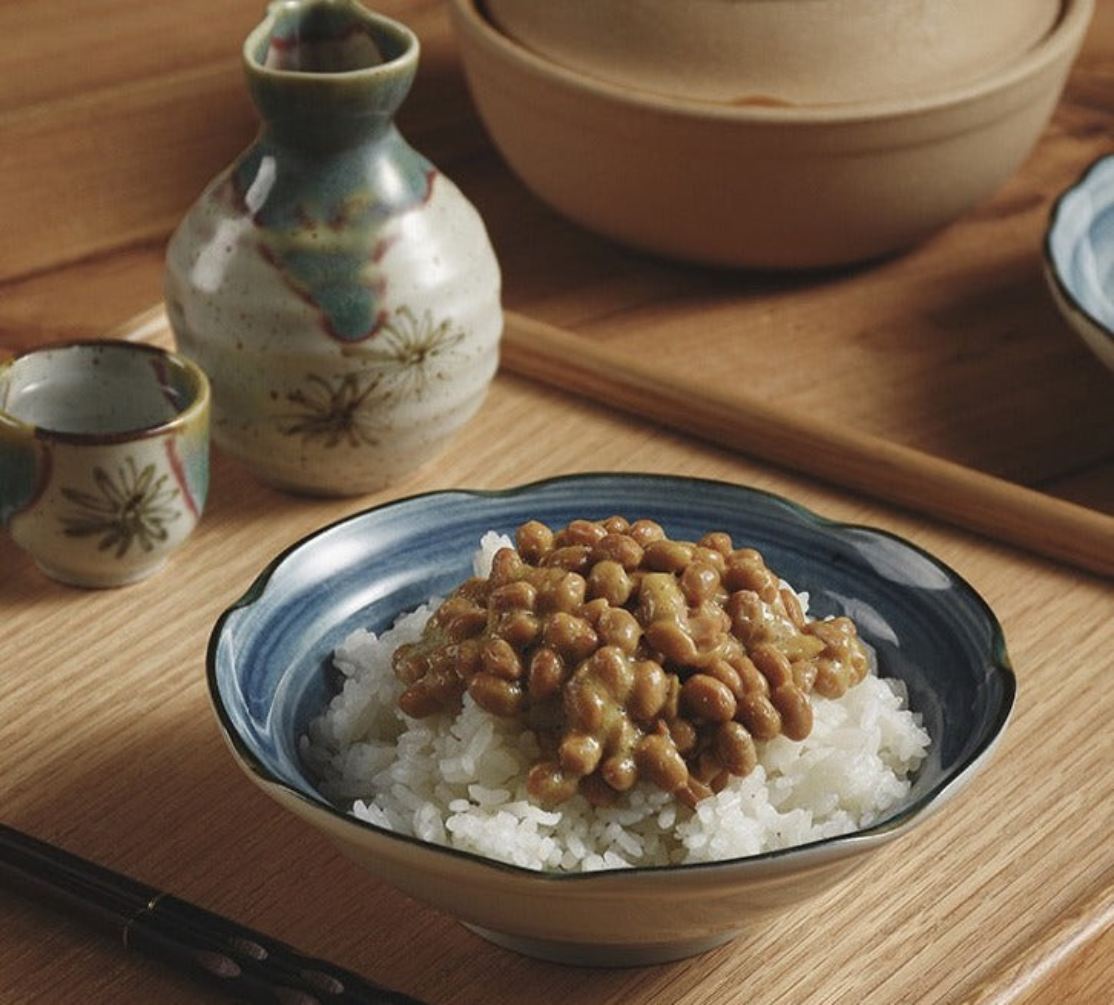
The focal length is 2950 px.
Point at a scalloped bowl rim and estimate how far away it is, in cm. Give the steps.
Position in the image: (654, 872)
Endpoints: (212, 682), (1004, 724)
Size in the image = √((1004 - 212)² + (724 - 682)²) = 793 px
Physical size ≈ 14.5 cm
Distance = focal length × physical size / size in the image = 2950 × 14.5 / 793 = 53.9 cm
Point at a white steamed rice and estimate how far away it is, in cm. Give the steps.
Position in the image: (579, 833)
Endpoints: (303, 751), (906, 792)
Size in the image = √((906 - 303)² + (792 - 751)²) = 604 px
Physical size ≈ 11.7 cm
Distance = focal length × physical size / size in the image = 2950 × 11.7 / 604 = 57.1 cm
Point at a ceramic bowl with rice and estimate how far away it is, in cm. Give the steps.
Position in the image: (637, 836)
Endpoints: (220, 714), (999, 732)
Size in the image = √((999 - 220)² + (732 - 714)²) = 779 px
Physical size ≈ 15.3 cm
Distance = focal length × physical size / size in the image = 2950 × 15.3 / 779 = 57.9 cm
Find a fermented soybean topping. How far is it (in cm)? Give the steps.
Position in the image: (629, 655)
Endpoints: (404, 646), (864, 669)
Size in the image = √((864 - 404)² + (669 - 646)²) = 461 px
Physical size ≈ 8.9 cm
Distance = focal length × physical size / size in the image = 2950 × 8.9 / 461 = 57.0 cm
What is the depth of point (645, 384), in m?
0.75
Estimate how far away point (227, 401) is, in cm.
69.9
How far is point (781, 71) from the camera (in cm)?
78.1
